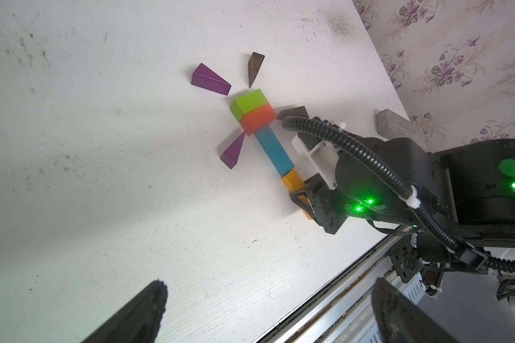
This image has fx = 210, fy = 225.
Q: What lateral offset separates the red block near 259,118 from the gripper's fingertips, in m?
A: left by 0.018 m
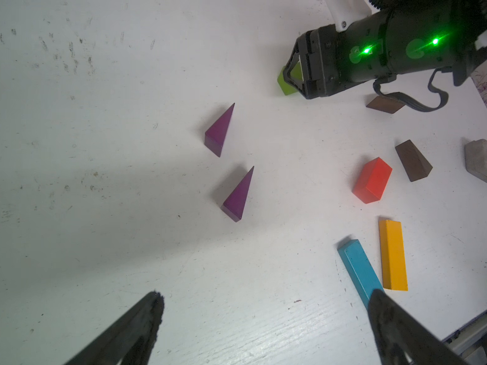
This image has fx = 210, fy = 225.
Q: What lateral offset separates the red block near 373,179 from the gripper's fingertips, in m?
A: right by 0.158 m
